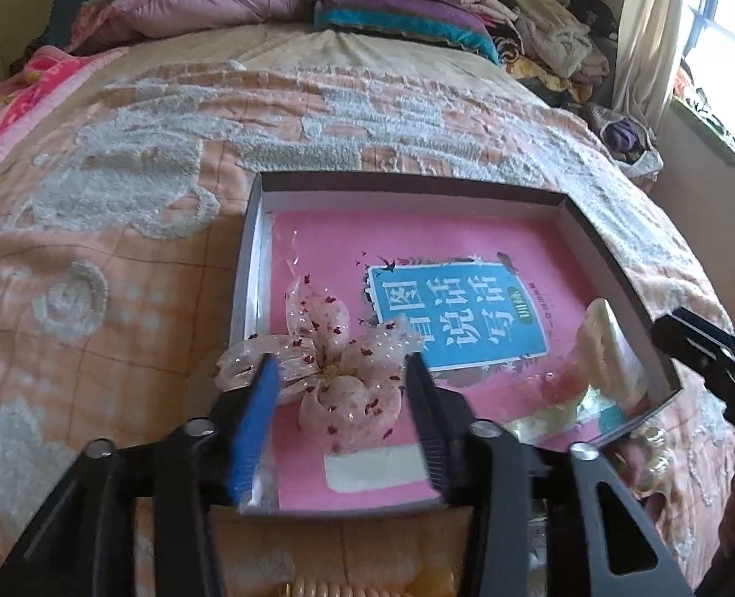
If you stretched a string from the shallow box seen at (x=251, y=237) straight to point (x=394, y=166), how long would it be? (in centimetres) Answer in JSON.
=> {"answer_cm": 18.6}
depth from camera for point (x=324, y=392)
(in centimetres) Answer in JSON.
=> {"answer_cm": 14.7}
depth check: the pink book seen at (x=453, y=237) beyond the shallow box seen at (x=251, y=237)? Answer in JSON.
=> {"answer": true}
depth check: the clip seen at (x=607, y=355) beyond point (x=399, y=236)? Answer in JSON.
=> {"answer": false}
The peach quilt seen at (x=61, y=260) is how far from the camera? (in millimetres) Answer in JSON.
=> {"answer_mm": 186}
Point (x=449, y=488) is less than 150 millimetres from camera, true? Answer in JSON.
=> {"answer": true}
